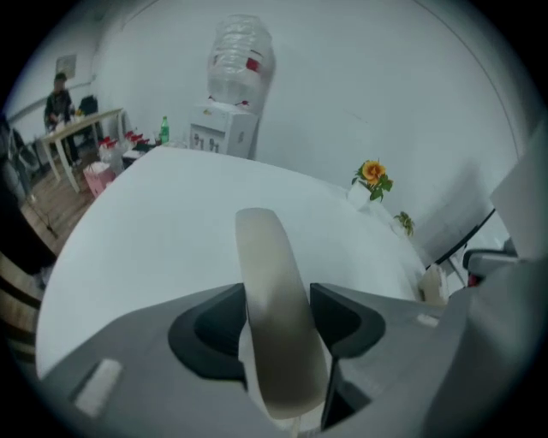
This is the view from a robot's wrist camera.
Locate the cream plastic telephone handset and estimate the distance from the camera (cm).
Answer:
(267, 257), 10.1 centimetres
Does the spot at pixel (312, 174) appear deeper in the image than the spot at pixel (230, 201)? Write 1 for yes and 0 for no.
Answer:
1
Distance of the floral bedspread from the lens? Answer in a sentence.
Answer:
No floral bedspread in view, so I can't say.
